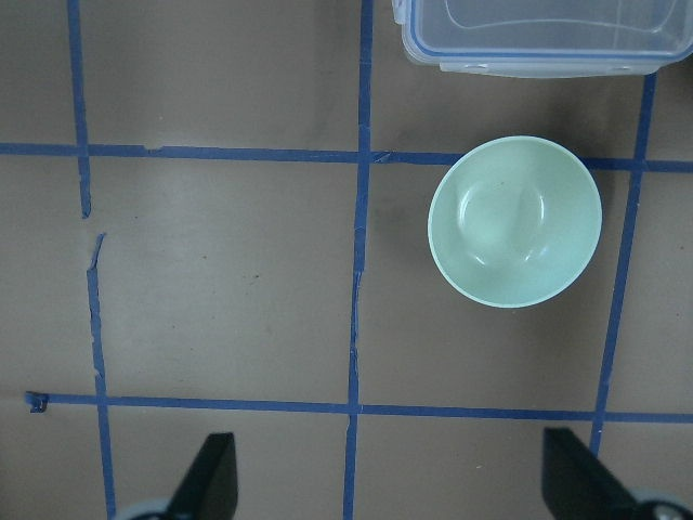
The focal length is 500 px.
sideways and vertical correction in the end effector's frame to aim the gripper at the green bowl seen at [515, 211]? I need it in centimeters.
right by 13.1, up by 7.2
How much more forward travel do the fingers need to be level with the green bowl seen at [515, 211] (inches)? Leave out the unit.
11.3
